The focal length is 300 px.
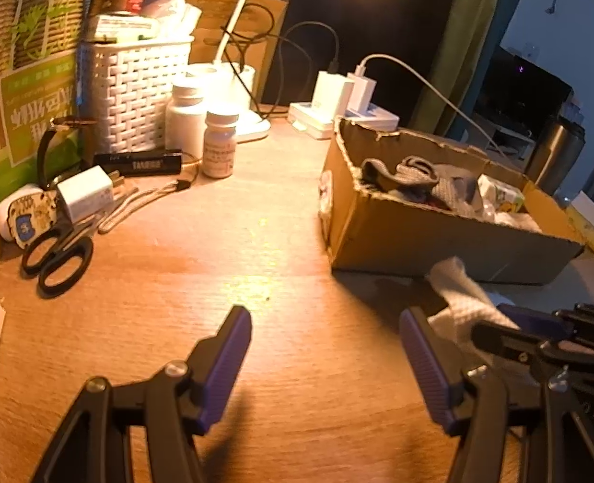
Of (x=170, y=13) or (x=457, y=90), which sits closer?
(x=170, y=13)

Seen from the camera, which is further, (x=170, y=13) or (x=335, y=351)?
(x=170, y=13)

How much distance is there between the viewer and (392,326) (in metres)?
0.18

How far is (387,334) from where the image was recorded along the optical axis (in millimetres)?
170

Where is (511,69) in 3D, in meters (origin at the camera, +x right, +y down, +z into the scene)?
(1.260, -1.043, 1.184)

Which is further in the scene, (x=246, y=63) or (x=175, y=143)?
(x=246, y=63)

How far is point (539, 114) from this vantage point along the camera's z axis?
1.20 metres

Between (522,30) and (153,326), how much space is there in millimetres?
2422

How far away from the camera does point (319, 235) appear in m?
0.23

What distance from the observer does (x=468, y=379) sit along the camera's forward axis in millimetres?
68

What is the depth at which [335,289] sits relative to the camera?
0.625ft

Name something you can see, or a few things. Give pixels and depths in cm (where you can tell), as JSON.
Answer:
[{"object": "box", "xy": [421, 236], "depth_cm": 17.0}, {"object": "towel", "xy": [460, 298], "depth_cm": 15.6}, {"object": "power strip", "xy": [340, 114]}, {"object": "charger", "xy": [86, 191], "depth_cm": 17.8}, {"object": "white woven basket", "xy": [134, 82], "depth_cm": 20.3}]

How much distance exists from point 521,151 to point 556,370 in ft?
5.78

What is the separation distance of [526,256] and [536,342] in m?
0.11

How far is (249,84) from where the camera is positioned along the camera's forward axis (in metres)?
0.32

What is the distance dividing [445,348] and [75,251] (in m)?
0.21

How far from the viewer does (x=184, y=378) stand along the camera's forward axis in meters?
0.07

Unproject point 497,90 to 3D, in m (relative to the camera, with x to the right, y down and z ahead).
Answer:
(1.172, -0.906, 1.271)
